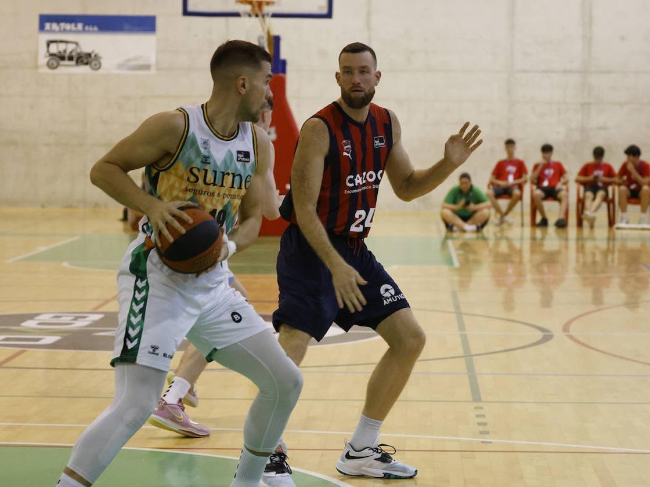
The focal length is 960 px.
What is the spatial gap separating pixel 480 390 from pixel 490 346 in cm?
145

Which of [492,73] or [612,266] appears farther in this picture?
[492,73]

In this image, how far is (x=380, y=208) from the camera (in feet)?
74.7

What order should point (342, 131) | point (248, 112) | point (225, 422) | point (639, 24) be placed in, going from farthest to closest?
point (639, 24), point (225, 422), point (342, 131), point (248, 112)

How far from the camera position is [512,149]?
1897cm

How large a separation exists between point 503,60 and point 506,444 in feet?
59.9

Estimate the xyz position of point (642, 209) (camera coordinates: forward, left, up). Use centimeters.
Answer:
(1826, -600, 65)

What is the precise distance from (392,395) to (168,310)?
143cm

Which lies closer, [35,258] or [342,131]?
[342,131]

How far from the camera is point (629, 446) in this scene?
15.6 ft

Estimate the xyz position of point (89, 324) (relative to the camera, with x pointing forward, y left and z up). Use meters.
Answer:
(8.29, 2.04, -0.70)

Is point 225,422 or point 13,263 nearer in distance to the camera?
point 225,422

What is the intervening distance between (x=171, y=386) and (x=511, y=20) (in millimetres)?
18488

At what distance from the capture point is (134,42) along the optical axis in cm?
2238

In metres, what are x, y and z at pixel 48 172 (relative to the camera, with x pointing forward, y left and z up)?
(22.80, 6.57, 1.69)

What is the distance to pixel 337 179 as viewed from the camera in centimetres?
441

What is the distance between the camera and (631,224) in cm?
1909

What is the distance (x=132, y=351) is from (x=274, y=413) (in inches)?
25.8

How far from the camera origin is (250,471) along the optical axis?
375cm

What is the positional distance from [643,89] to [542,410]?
1808 centimetres

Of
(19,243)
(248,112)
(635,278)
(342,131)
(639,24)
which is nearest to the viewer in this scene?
(248,112)

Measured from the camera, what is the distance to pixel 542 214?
18664 mm

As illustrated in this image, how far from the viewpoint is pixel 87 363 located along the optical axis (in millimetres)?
6755
